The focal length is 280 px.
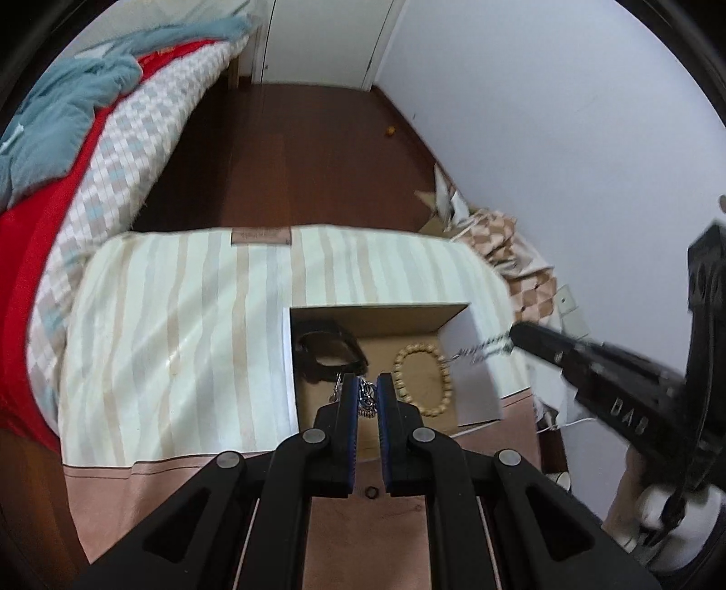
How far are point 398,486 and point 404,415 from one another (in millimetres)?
30

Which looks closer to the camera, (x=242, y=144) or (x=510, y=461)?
(x=510, y=461)

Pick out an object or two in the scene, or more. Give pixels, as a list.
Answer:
- black band (329,352)
- wooden bead bracelet (422,381)

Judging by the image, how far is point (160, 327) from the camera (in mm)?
227

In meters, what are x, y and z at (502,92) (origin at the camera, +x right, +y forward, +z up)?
(0.544, 0.753, 0.852)

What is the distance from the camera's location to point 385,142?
53.40 inches

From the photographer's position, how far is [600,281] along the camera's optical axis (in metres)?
0.592

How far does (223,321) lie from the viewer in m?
0.250

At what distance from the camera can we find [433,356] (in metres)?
0.306

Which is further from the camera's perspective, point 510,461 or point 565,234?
point 565,234

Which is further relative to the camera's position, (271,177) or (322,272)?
(271,177)

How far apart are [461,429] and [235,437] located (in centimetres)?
22.6

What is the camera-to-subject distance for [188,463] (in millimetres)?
183

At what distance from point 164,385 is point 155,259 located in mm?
155

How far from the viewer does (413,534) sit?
208 millimetres

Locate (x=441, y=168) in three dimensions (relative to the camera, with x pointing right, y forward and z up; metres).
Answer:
(0.385, 1.240, 0.704)

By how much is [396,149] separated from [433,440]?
5.169ft

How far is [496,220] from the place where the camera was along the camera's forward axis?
72.5 centimetres
